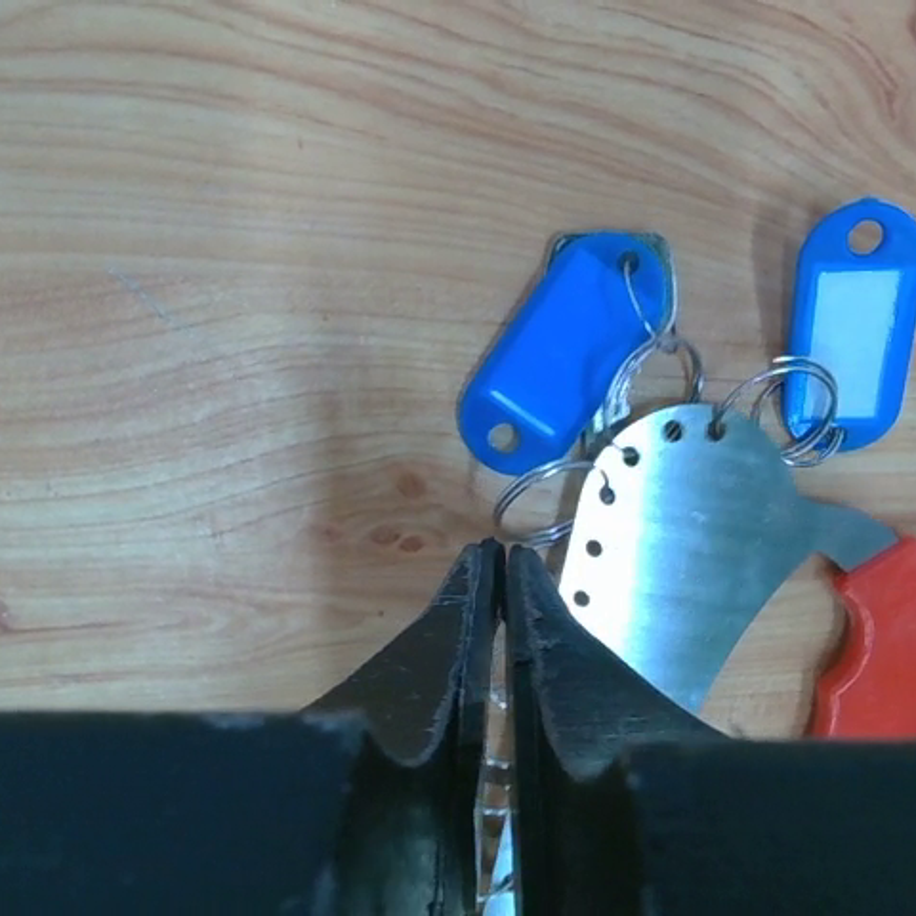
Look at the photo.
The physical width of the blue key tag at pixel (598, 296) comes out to 2.1 centimeters.
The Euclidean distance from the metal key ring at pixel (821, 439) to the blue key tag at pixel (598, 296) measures 5.4 centimeters.
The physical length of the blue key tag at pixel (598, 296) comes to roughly 5.0 centimeters.
